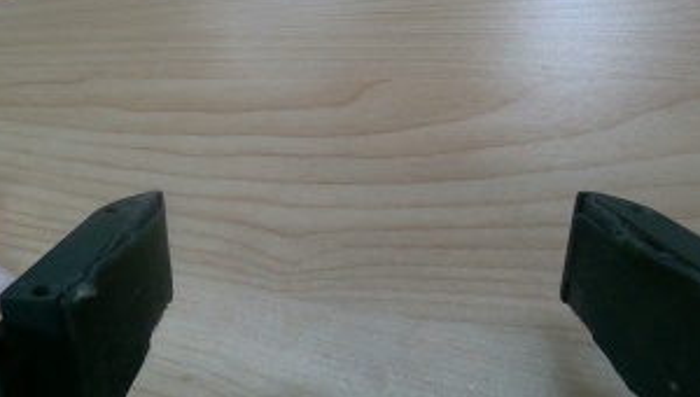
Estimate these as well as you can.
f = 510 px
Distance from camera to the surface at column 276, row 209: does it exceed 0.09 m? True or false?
true

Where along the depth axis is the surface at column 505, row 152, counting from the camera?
Somewhere near 14.9 cm.

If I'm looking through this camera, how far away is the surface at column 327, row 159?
It's roughly 16.0 cm from the lens.

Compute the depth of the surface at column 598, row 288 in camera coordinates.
That's 8.5 cm.

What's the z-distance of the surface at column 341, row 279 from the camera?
It's roughly 13.3 cm from the lens.

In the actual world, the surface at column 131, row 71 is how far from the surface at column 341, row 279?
Roughly 14.6 cm.

